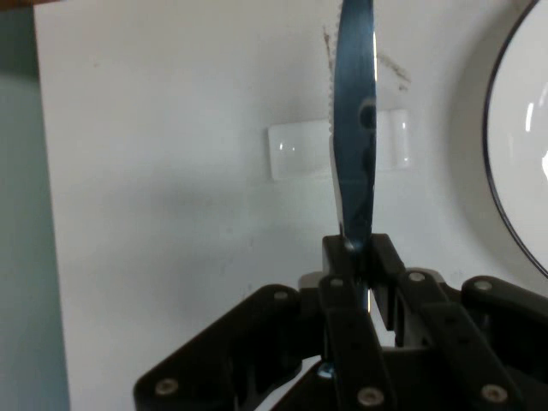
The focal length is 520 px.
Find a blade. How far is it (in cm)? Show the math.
Pixel: (354, 90)
Edges: (332, 125), (375, 125)
Size in the image = 375 − 332 = 43 px
True size ≈ 1.4 cm
Distance = focal length × true size ÷ size in the image = 520 × 1.4 ÷ 43 = 16.9 cm
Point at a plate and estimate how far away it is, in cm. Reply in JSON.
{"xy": [516, 106], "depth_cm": 24.9}
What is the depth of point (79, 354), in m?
0.330
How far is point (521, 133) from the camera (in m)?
0.252
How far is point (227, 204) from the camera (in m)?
0.304
